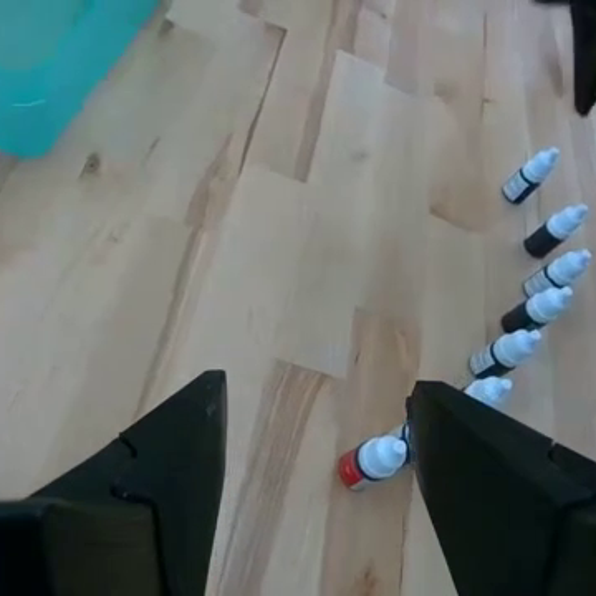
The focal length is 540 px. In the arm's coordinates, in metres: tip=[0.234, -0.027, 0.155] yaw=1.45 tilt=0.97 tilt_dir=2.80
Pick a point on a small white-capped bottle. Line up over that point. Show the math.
Small white-capped bottle: at (510, 348)
Spot straight below the gripper: (192, 533)
Error right in the picture ≈ 0.158 m
Error up in the picture ≈ 0.095 m
Picture right, in the arm's axes = (cos(yaw), sin(yaw)) = (cos(1.45), sin(1.45)) = (0.121, 0.993)
Picture up, in the arm's axes = (-sin(yaw), cos(yaw)) = (-0.993, 0.121)
Move = error right × picture right + error up × picture up = 0.158 × (0.121, 0.993) + 0.095 × (-0.993, 0.121) = (-0.075, 0.168) m
New position = tip + move = (0.234, -0.027) + (-0.075, 0.168) = (0.159, 0.141) m
Distance to move = √((-0.075)² + 0.168²) = 0.184 m
Lined up already (within 0.02 m)? 0.184 ≥ 0.02, so no
